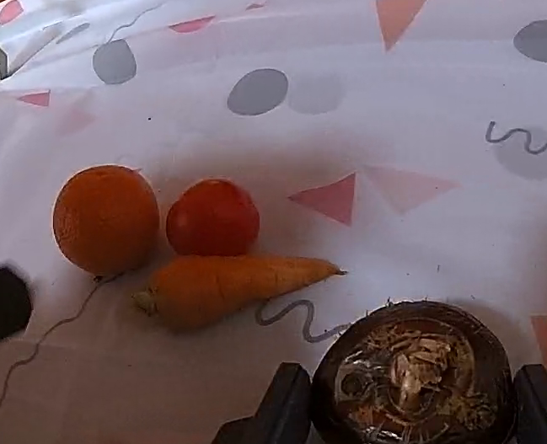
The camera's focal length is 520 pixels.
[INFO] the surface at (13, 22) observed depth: 0.411 metres
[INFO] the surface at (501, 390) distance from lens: 0.095 metres
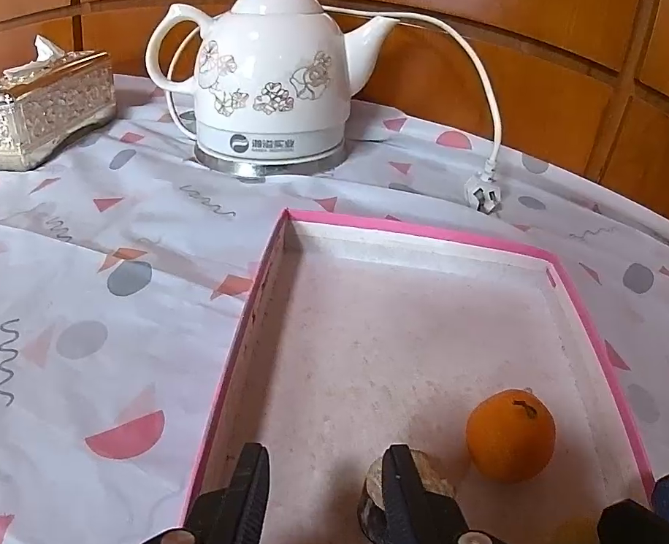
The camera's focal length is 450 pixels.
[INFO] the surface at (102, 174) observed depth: 0.376 metres
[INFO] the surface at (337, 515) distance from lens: 0.152 metres
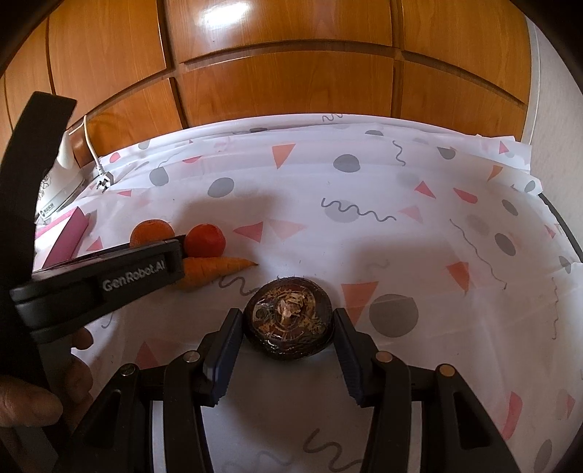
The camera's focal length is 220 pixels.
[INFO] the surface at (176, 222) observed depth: 0.193 metres
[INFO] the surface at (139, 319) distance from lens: 0.124 metres
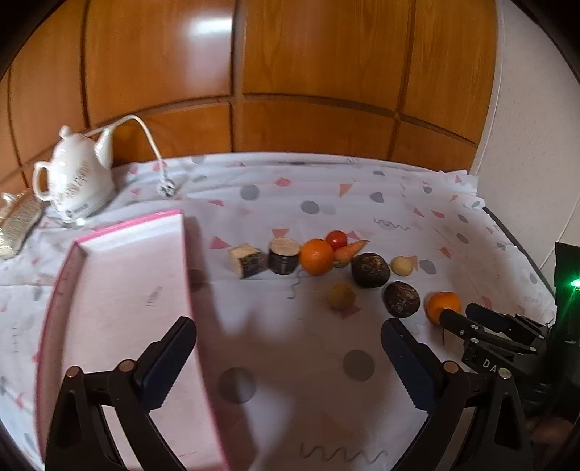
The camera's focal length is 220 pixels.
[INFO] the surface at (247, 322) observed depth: 0.192 metres
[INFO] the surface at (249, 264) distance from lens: 0.216 metres
